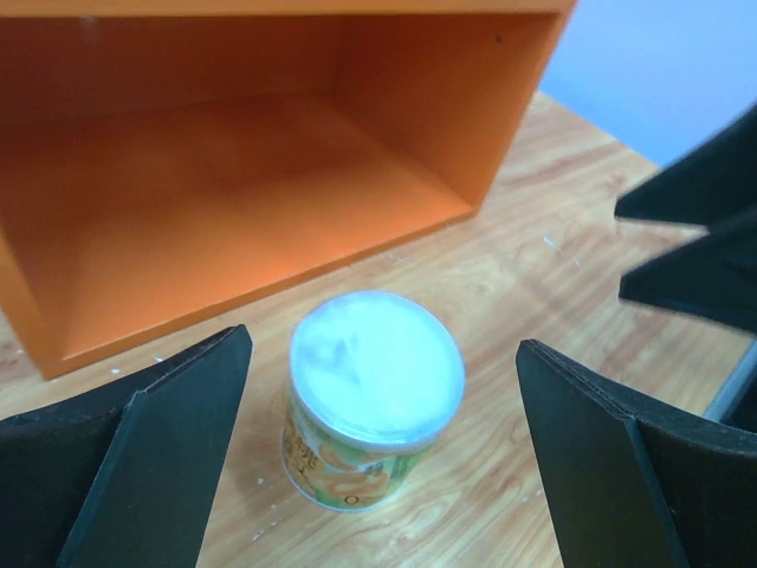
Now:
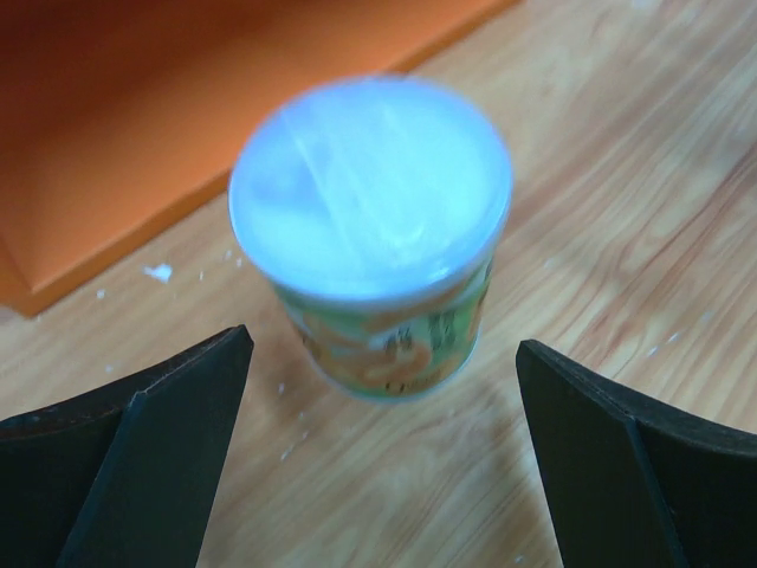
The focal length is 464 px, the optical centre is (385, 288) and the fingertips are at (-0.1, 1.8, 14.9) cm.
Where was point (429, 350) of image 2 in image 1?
[388, 478]
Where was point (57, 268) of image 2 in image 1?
[87, 345]
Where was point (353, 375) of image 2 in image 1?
[325, 486]
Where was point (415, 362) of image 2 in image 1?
[376, 485]
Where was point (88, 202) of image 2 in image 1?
[120, 293]
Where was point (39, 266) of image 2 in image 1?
[71, 339]
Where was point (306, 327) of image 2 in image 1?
[317, 449]
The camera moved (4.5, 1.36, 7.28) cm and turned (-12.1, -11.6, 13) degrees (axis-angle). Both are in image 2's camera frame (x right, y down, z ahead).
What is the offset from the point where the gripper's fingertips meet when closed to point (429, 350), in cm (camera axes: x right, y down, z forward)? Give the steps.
Same point in image 1: (388, 478)
Lens distortion: small
Without the rotation = (388, 478) rotated by (12.1, 11.6, -13) degrees = (511, 360)
Parallax in x = 511 - 429 = 82 px
Pixels from centre = 511 - 385 = 126 px
Depth = (focal length · move right - pixels from centre · move ahead) / parallax = (464 · 4.5 - 126 · 7.28) / 82 = (2088 - 917.28) / 82 = 1170.72 / 82 = 14.3 cm
Right of the camera = (x - centre x) · depth / focal length = (429 - 385) · 14.3 / 464 = 1.4 cm
Down from the camera = (y - centre y) · depth / focal length = (350 - 288) · 14.3 / 464 = 1.9 cm
Offset = (right, down, depth) - fingertips = (1.4, 1.9, 14.3) - (-0.1, 1.8, 14.9) = (1.5, 0.1, -0.6) cm
Between the fingers? yes
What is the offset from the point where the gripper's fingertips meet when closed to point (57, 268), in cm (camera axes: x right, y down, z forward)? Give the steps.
Same point in image 1: (87, 345)
Lens distortion: small
Without the rotation = (87, 345) rotated by (12.1, 11.6, -13) degrees = (216, 295)
Parallax in x = 216 - 57 = 159 px
Pixels from centre = 216 - 385 = -169 px
Depth = (focal length · move right - pixels from centre · move ahead) / parallax = (464 · 4.5 - (-169) · 7.28) / 159 = (2088 - (-1230.32)) / 159 = 3318.32 / 159 = 20.9 cm
Right of the camera ≈ -15.0 cm
Down from the camera ≈ -0.9 cm
Offset = (right, down, depth) - fingertips = (-15.0, -0.9, 20.9) - (-0.1, 1.8, 14.9) = (-14.9, -2.7, 6.0) cm
Between the fingers? no
